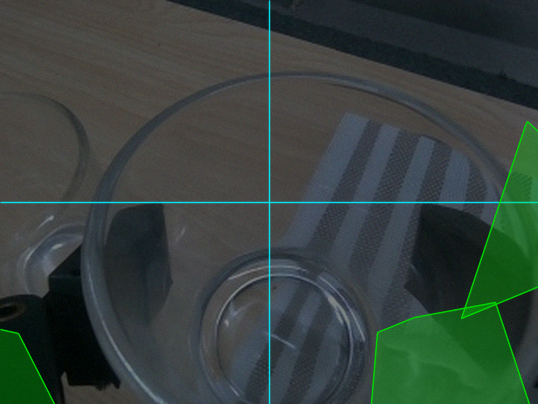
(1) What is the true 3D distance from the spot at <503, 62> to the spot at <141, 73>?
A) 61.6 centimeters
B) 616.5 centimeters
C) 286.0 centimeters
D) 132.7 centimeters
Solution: D
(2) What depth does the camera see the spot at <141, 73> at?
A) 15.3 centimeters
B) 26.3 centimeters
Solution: B
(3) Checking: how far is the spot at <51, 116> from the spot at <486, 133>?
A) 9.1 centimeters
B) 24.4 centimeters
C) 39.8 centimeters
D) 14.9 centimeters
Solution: B
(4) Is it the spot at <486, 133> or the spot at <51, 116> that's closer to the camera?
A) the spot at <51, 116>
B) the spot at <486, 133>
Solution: A
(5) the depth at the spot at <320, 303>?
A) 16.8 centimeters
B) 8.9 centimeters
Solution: A
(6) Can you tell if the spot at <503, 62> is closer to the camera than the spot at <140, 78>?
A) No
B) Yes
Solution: A
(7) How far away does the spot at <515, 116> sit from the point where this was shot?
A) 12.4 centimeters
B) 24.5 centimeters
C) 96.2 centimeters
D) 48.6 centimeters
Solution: B
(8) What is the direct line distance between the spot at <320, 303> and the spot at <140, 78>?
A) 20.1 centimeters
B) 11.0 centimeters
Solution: A
